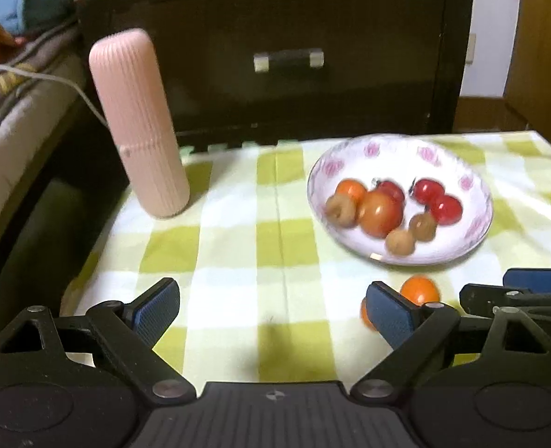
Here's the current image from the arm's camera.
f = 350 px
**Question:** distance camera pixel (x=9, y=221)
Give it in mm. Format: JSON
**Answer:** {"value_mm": 261}

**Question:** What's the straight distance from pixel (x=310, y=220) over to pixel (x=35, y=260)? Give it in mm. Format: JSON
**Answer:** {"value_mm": 283}

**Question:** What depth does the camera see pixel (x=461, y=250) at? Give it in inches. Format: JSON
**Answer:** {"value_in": 10.3}

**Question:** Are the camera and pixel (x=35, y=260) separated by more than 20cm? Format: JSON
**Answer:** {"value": true}

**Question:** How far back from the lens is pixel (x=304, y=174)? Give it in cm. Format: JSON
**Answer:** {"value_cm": 38.9}

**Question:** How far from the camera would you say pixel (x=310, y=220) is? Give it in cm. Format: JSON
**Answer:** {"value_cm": 34.2}

